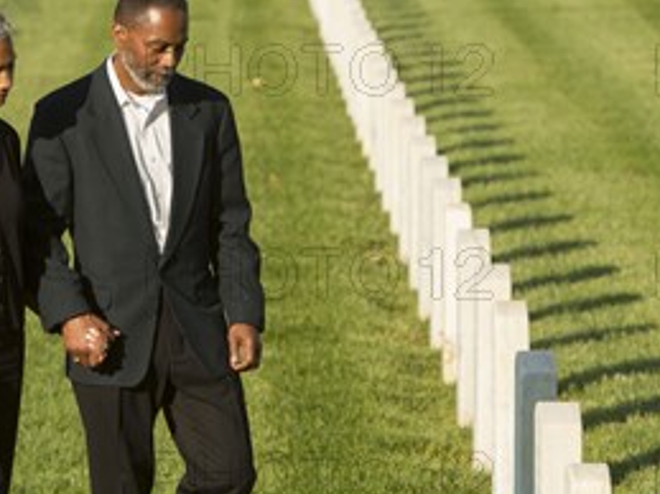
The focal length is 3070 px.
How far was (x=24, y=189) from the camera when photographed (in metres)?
9.45

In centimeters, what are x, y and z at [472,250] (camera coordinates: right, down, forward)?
(65, 2, 1408)

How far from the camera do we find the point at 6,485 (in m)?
9.23

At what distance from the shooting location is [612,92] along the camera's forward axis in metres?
26.8

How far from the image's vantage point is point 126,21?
9.12 metres

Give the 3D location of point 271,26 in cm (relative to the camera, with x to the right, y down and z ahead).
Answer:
(-62, -235, 3289)

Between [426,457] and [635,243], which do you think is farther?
[635,243]

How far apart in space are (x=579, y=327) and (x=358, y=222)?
4.13m

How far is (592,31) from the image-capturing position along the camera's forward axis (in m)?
31.6

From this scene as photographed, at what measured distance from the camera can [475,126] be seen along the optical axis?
82.6 ft

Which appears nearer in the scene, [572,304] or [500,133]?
[572,304]

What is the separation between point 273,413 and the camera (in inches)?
572

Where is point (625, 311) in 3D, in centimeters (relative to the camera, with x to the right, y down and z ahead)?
(165, 36, 1709)

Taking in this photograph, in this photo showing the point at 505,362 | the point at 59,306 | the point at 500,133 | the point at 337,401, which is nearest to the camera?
the point at 59,306

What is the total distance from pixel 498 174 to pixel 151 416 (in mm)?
13075

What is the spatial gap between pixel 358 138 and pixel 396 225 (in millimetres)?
4917

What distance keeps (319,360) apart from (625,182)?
6.35 meters

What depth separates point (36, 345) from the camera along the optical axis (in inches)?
651

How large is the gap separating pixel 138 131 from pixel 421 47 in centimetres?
2177

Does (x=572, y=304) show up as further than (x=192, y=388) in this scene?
Yes

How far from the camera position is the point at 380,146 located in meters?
21.4

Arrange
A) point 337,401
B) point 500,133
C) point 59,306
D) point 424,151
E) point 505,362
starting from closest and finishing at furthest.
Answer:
point 59,306
point 505,362
point 337,401
point 424,151
point 500,133

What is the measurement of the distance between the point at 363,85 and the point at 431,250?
268 inches
